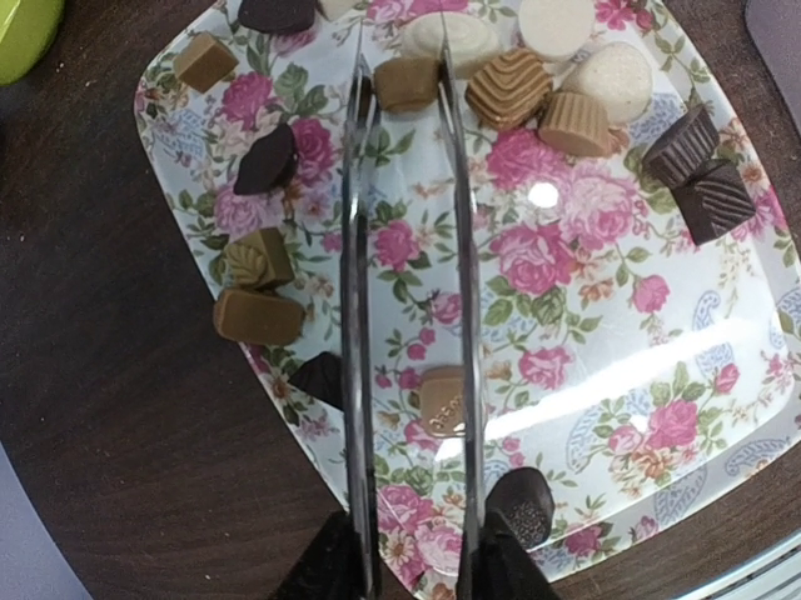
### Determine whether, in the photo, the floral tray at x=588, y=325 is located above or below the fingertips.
above

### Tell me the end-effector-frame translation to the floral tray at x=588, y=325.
right: 6.5 centimeters, up: 2.1 centimeters, forward: 7.1 centimeters

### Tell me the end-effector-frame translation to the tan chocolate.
left: 0.5 centimeters, up: 10.5 centimeters, forward: 8.9 centimeters

